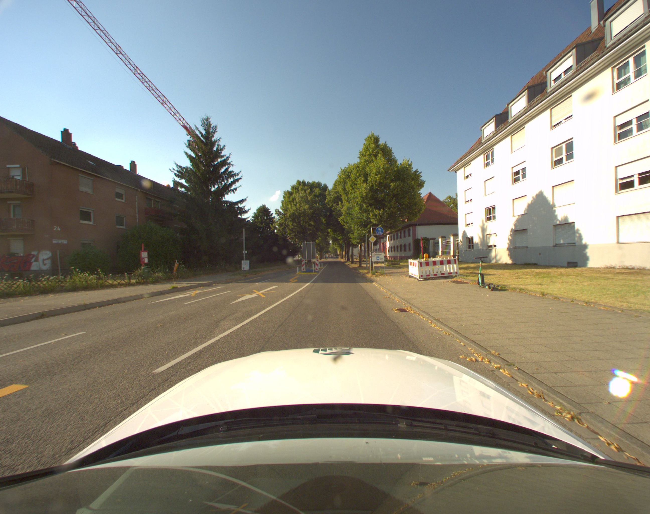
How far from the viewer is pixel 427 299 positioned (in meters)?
8.13

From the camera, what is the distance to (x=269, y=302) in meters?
8.36

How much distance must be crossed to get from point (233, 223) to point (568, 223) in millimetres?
32232

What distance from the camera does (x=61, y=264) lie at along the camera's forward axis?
19.3m

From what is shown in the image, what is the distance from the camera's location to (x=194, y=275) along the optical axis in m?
19.4

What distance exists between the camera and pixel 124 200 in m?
25.5

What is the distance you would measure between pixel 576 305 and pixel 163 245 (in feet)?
92.8

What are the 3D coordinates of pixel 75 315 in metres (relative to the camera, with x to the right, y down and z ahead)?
(-7.20, 1.68, 6.88)

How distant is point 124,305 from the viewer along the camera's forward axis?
8.30m

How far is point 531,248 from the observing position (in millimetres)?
19163

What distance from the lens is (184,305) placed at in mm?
7878

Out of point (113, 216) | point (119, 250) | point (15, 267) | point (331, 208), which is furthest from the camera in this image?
point (331, 208)

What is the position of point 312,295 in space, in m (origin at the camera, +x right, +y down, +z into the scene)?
(-0.71, 1.59, 9.87)

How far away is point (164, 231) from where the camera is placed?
24.1 metres

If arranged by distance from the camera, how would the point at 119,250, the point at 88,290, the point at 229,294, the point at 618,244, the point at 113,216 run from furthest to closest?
the point at 119,250, the point at 113,216, the point at 618,244, the point at 88,290, the point at 229,294

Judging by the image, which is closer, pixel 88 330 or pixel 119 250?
pixel 88 330

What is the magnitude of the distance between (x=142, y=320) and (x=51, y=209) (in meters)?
21.7

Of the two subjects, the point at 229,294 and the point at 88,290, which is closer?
the point at 229,294

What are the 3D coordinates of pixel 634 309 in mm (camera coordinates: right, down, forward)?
(6636, 1154, 5294)

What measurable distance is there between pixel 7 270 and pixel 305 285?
24190 millimetres

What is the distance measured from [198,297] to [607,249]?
2140 cm

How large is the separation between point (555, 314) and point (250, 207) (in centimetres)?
2996

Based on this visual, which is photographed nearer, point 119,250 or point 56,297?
point 56,297
